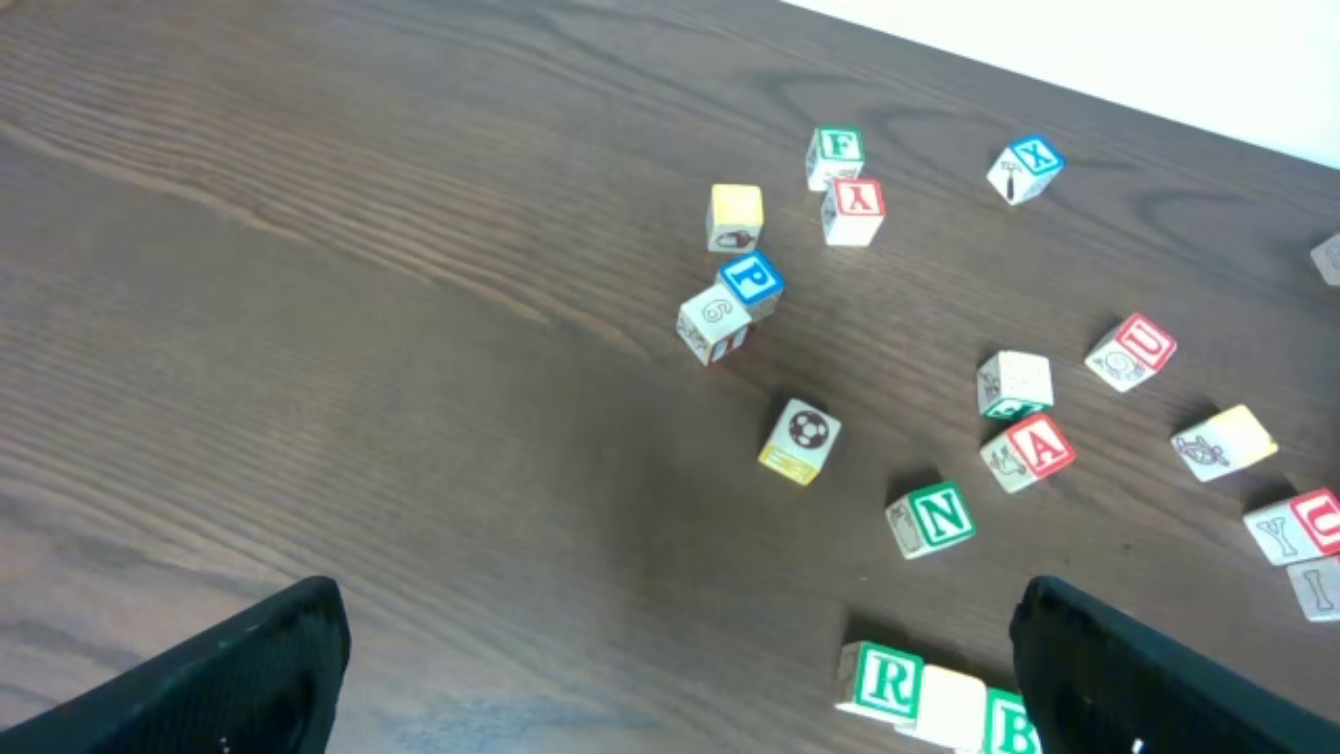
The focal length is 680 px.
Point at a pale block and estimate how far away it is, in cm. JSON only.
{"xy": [1012, 375], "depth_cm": 38.2}
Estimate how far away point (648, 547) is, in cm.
35.3
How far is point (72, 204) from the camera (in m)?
0.413
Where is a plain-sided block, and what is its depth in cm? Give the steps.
Pixel: (1225, 442)
Edges: (1212, 419), (1236, 471)
Apparent span = sqrt((1236 - 1212)^2 + (471 - 419)^2) = 57 px
True span ≈ 3.1 cm
Distance from the camera = focal length * true span / apparent span = 680 * 3.1 / 57 = 37.0 cm
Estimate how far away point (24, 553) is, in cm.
32.6
